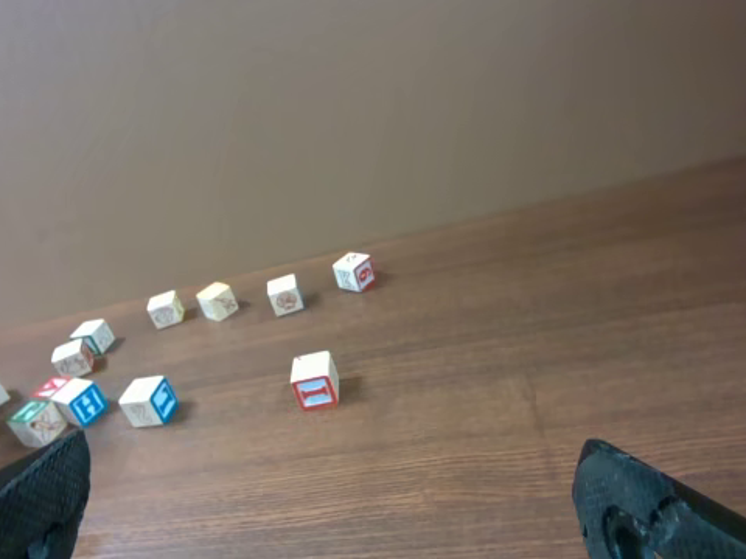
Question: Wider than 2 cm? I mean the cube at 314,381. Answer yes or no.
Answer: Yes.

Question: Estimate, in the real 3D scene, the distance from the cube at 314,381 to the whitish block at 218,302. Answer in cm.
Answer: The distance is about 21.4 cm.

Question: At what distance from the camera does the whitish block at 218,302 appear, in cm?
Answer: About 55.1 cm.

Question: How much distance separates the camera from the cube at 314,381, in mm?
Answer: 376 mm or so.

